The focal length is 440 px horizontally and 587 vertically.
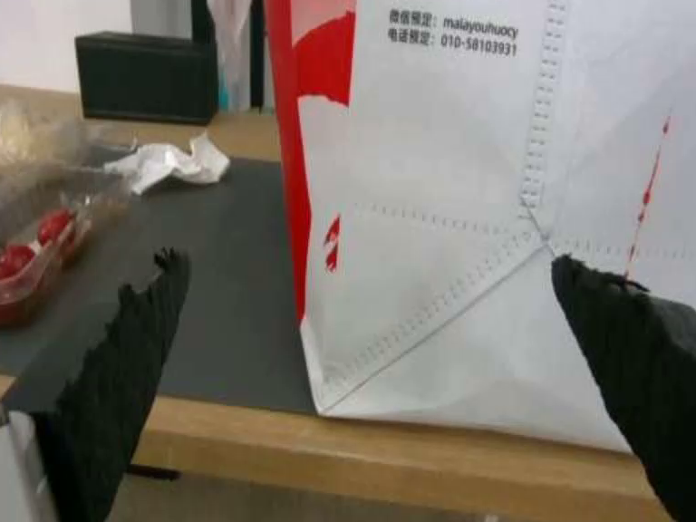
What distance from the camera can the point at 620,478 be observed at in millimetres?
261

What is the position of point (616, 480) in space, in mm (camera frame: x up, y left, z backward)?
(-97, -157, -260)

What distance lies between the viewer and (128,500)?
1118mm

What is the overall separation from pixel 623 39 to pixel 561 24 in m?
0.027

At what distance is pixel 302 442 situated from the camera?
259 mm

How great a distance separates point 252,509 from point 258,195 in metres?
0.828

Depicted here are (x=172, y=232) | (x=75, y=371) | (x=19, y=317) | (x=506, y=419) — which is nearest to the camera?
(x=75, y=371)

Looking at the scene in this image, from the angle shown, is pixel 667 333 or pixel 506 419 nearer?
pixel 667 333

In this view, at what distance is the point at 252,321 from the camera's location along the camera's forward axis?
345 mm

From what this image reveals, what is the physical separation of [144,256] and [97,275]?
4.2cm

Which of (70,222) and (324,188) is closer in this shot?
(324,188)

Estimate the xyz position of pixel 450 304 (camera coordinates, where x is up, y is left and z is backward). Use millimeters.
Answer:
(-17, -53, -231)

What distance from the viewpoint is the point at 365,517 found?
116.7 centimetres

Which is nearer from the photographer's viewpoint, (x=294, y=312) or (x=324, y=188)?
(x=324, y=188)

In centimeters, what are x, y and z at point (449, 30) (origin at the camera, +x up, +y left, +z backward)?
(7.9, -4.6, -20.3)

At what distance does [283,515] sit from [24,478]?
46.54 inches

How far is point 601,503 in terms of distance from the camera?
10.11 inches

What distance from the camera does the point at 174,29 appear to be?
100.9cm

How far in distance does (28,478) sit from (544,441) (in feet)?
0.891

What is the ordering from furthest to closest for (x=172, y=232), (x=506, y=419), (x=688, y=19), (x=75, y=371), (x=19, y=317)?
(x=172, y=232) → (x=19, y=317) → (x=506, y=419) → (x=688, y=19) → (x=75, y=371)

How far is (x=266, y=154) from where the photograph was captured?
25.99 inches

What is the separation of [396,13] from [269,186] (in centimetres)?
37.8

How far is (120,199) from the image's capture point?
44.4cm
